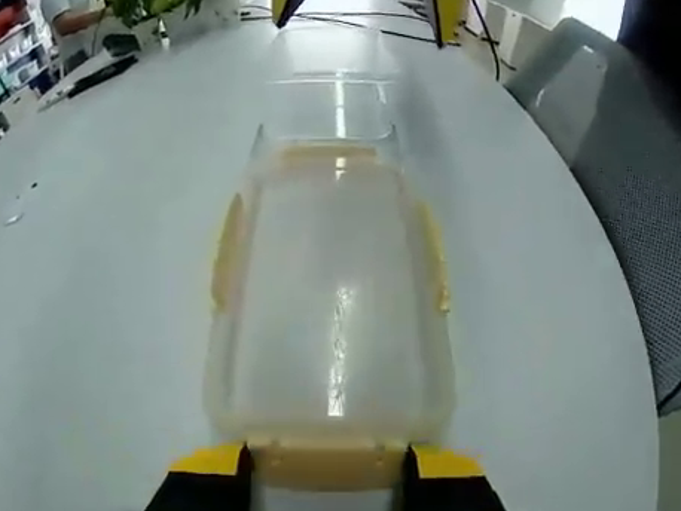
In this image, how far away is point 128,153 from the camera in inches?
9.57

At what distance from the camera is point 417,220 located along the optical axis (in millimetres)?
187

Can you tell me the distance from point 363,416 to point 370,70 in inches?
14.51

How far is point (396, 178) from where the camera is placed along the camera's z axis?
209 mm

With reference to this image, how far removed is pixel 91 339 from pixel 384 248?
0.18 m

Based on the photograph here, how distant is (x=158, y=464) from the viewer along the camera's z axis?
0.10 metres

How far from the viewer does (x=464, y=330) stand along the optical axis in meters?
0.15

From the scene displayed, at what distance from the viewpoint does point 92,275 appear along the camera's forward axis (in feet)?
0.53

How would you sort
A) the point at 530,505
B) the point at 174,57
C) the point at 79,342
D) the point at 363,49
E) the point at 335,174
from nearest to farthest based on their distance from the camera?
the point at 530,505
the point at 79,342
the point at 335,174
the point at 363,49
the point at 174,57

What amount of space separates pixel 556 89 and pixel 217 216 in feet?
1.39

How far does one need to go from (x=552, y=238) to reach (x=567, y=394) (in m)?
0.11

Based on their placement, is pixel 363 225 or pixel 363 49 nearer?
pixel 363 225

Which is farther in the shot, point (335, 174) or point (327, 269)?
point (335, 174)

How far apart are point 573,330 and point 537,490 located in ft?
0.32

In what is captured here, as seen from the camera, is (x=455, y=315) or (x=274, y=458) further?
(x=455, y=315)

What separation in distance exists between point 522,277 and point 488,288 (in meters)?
0.03

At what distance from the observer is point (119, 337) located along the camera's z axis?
139mm

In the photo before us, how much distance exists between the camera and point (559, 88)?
0.956 ft

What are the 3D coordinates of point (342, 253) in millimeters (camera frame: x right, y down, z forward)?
(1, -1, 170)

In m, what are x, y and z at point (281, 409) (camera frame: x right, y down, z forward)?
(-0.025, 0.065, 0.121)

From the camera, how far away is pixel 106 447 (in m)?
0.10

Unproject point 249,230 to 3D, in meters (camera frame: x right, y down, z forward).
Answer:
(-0.053, -0.015, 0.178)

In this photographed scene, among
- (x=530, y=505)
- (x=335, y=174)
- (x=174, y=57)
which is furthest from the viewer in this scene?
(x=174, y=57)
